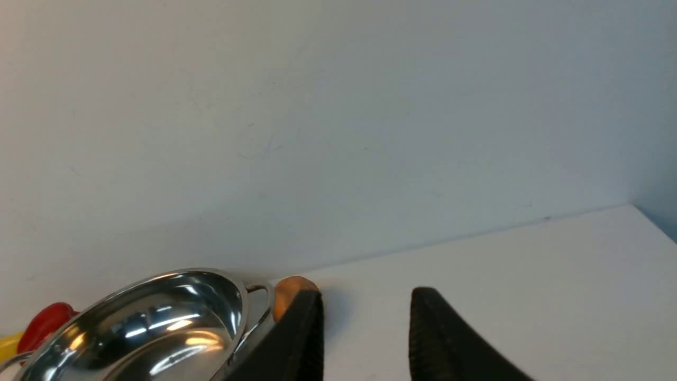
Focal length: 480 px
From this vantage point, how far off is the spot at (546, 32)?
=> About 52.5 centimetres.
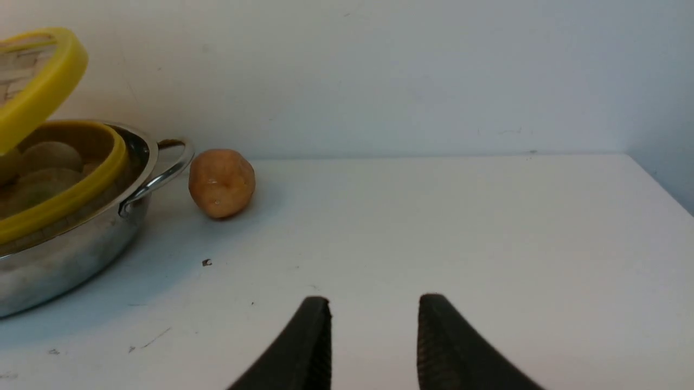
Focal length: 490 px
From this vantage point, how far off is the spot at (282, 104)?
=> About 56.9 centimetres.
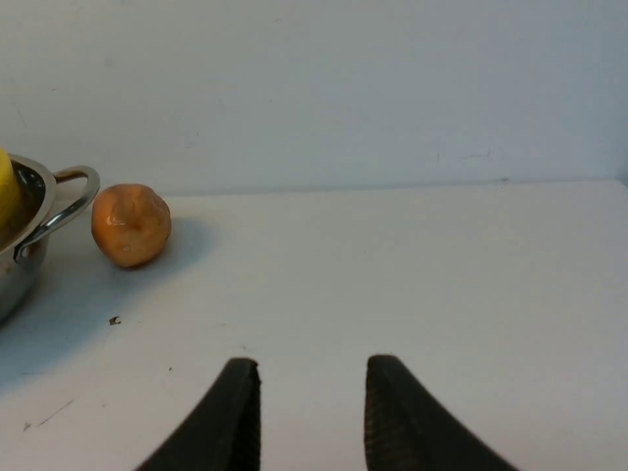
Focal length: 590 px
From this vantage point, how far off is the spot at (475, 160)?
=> About 57.3 centimetres.
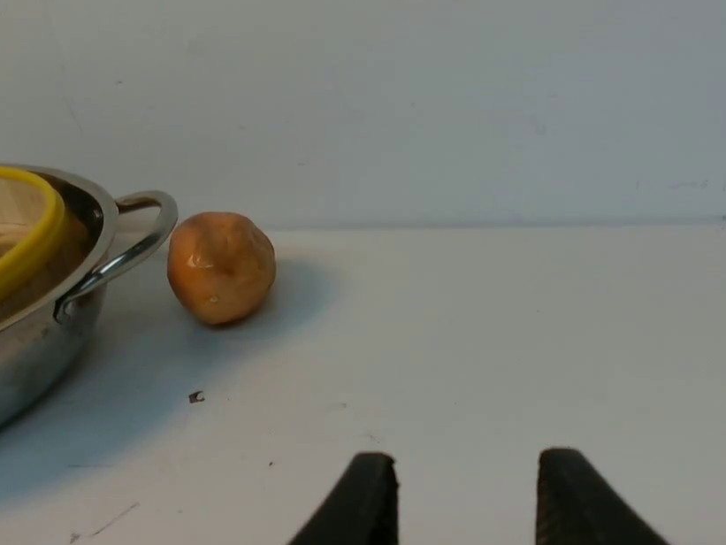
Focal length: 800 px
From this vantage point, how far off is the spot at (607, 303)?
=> About 47.7 centimetres.
